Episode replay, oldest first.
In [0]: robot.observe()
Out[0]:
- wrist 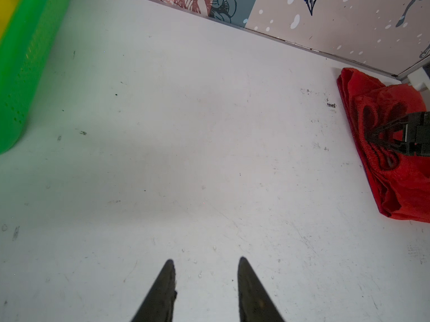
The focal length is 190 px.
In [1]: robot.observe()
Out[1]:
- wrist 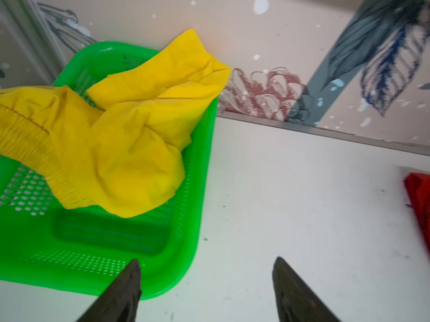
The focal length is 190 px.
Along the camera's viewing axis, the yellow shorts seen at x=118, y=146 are 26.2 centimeters out.
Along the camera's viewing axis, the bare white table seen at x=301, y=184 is 41.1 centimeters out.
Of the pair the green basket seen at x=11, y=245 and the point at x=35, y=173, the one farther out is the point at x=35, y=173.
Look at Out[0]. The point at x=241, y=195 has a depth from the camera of 26.6 centimeters.
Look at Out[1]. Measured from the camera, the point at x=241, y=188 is 37.9 centimeters away.
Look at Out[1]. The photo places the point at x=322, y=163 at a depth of 44.5 centimeters.
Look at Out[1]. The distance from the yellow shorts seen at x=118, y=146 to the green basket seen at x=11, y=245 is 16.6 centimeters.
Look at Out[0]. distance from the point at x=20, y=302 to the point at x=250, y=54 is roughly 45.3 centimeters
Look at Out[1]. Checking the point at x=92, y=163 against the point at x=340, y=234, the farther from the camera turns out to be the point at x=340, y=234.
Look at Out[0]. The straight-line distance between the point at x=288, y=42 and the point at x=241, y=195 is 41.6 centimeters.
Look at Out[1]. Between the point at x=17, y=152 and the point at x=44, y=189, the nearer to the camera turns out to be the point at x=17, y=152.
